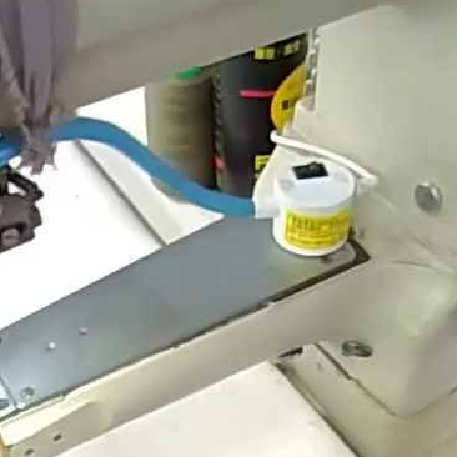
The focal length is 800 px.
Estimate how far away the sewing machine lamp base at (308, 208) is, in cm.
36.7
